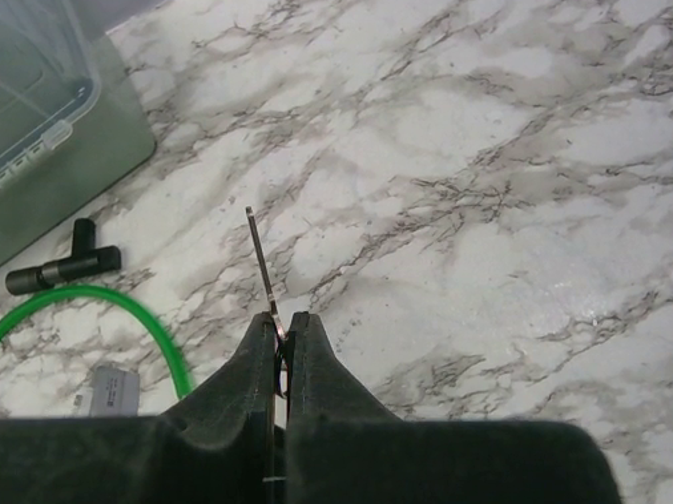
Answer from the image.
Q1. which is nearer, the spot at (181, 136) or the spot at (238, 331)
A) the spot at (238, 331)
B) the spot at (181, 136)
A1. A) the spot at (238, 331)

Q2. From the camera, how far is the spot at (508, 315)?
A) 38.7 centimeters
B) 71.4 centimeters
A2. A) 38.7 centimeters

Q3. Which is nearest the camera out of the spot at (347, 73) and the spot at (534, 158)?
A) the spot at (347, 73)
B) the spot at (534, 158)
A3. B) the spot at (534, 158)

